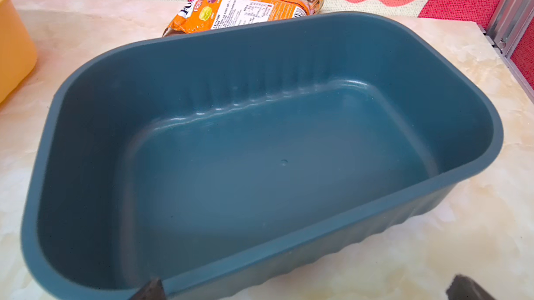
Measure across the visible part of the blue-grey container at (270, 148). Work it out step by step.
True size ≈ 24.5 cm
Edge pixels: (21, 235), (445, 58)
Size in pixels = √((445 - 21)² + (235 - 58)²) = 459 px
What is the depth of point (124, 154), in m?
0.212
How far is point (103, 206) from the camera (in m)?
0.173
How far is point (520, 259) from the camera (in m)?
0.187
